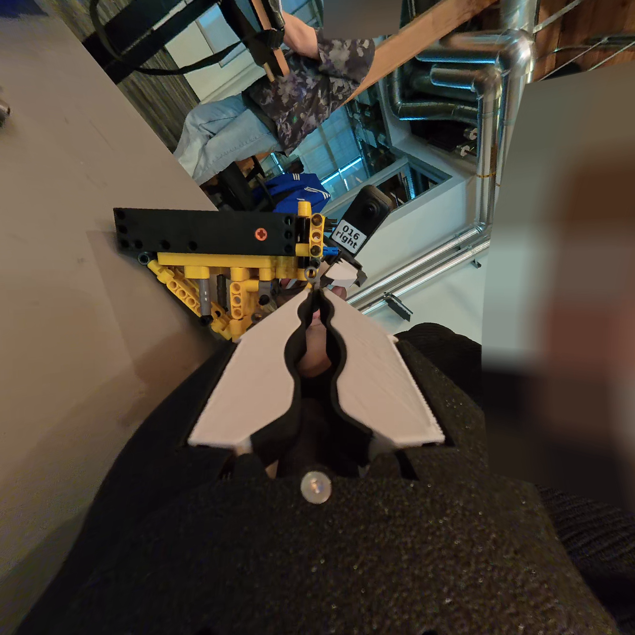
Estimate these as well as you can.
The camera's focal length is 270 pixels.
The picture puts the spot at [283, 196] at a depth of 2098 millimetres.
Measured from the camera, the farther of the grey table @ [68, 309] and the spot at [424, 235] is the spot at [424, 235].
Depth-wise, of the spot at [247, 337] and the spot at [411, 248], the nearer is the spot at [247, 337].
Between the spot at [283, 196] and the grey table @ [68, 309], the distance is 2202 millimetres.
